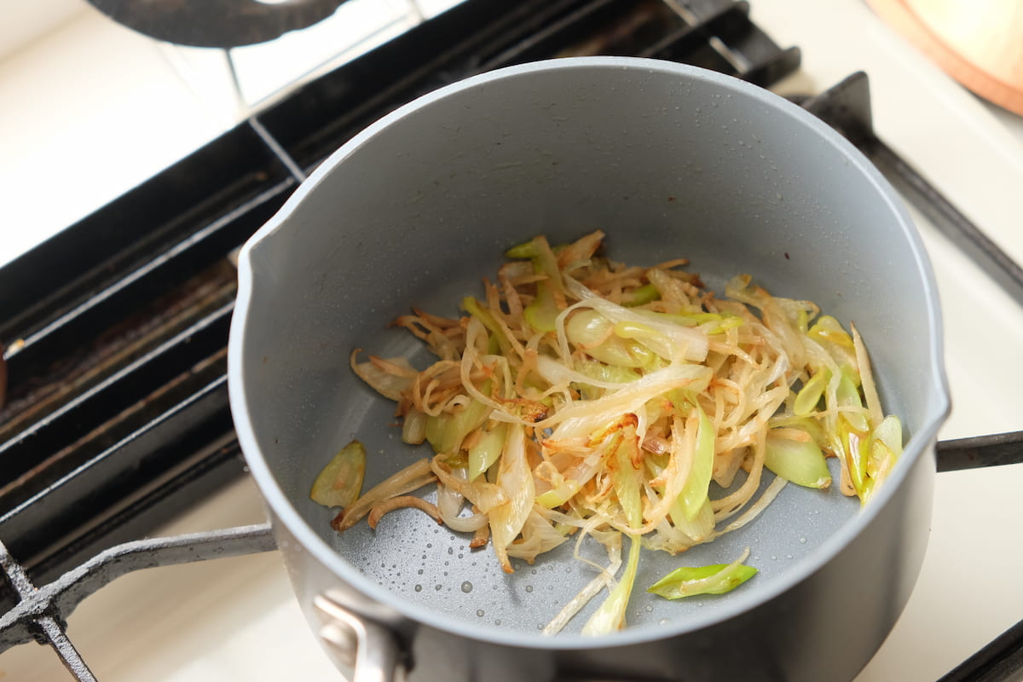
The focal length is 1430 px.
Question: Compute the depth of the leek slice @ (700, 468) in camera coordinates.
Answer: Depth: 37.2 cm.

